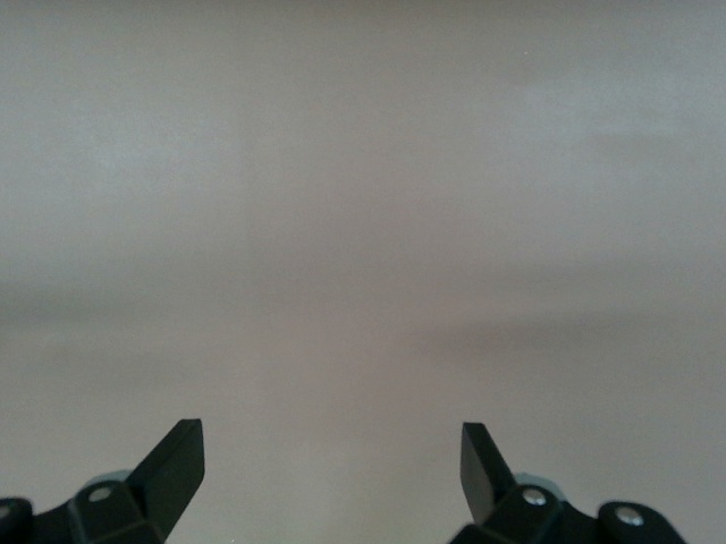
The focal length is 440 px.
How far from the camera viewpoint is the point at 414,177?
1.815 feet

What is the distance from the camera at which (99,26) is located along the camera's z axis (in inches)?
19.96

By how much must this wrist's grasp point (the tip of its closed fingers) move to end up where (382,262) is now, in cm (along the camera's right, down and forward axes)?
(3.3, -7.5, 40.9)

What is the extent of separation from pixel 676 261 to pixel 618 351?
144 millimetres

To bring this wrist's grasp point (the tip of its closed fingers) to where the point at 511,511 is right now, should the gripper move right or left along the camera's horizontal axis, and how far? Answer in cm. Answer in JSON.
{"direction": "right", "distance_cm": 4.4}

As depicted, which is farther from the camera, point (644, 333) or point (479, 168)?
point (644, 333)

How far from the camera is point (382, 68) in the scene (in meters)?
0.527

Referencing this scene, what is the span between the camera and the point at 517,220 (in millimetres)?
568

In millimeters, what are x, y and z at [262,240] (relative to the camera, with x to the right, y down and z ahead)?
(-132, -42, 561)

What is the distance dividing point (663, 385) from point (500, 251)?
1.035ft

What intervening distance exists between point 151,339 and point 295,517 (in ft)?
1.089

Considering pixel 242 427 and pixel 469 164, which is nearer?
pixel 469 164

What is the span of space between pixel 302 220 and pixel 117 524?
477mm

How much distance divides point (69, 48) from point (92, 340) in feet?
1.184

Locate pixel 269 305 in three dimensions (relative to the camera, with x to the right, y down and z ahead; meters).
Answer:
(-0.127, 0.042, 0.578)

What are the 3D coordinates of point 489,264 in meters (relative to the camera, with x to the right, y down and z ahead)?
(0.163, -0.012, 0.578)

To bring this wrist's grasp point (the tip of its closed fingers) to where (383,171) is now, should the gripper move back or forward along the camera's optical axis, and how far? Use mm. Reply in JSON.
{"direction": "forward", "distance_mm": 387}

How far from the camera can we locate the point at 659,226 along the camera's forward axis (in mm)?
576

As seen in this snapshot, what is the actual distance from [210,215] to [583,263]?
49.1cm

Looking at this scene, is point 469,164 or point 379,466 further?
point 379,466

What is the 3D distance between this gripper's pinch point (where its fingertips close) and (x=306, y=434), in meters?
0.487

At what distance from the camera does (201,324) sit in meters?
0.579

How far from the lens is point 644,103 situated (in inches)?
21.47

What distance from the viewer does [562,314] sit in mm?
595

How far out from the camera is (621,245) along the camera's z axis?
579 millimetres
